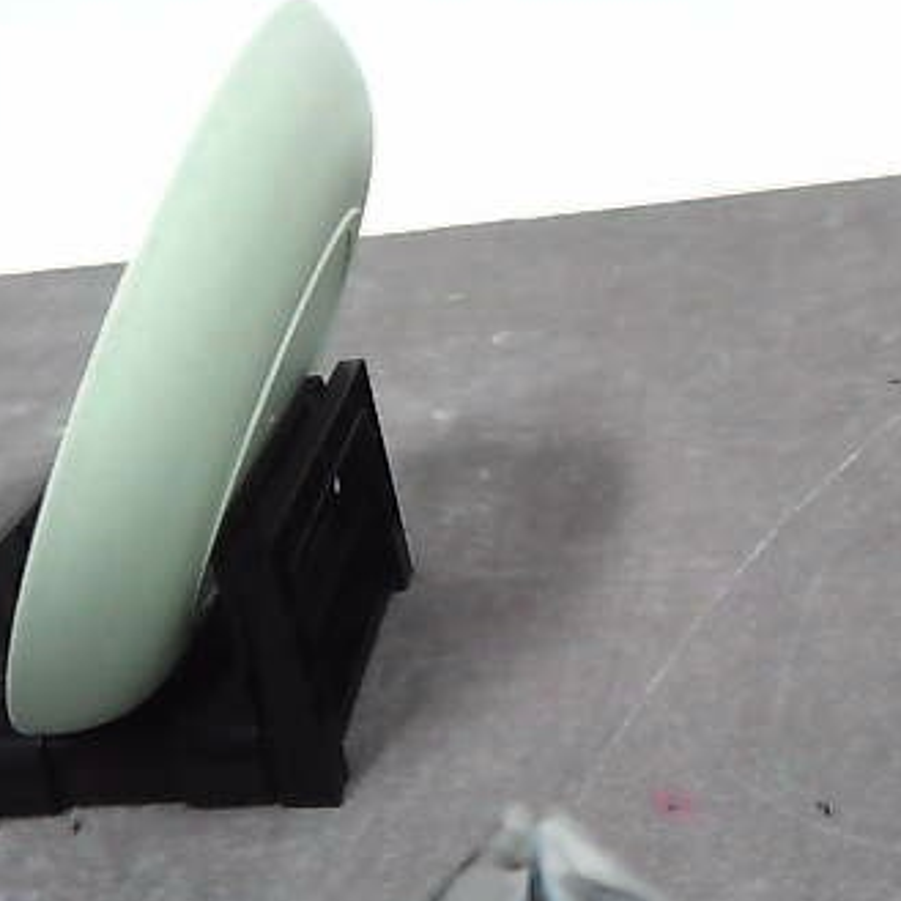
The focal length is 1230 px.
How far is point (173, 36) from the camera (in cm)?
70.8
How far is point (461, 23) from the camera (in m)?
0.692
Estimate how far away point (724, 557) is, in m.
0.403
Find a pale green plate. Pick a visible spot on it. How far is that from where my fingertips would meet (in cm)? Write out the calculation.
Where the fingertips would meet: pixel (535, 850), depth ~ 13.4 cm
Pale green plate: pixel (220, 313), depth ~ 24.6 cm
Forward = object depth - fingertip depth = 24.6 - 13.4 = 11.2 cm
Right of the fingertips ~ -6.3 cm
Down from the fingertips ~ -8.5 cm
Distance = sqrt(forward**2 + right**2 + down**2) = sqrt(11.2**2 + (-6.3)**2 + (-8.5)**2) = 15.4 cm
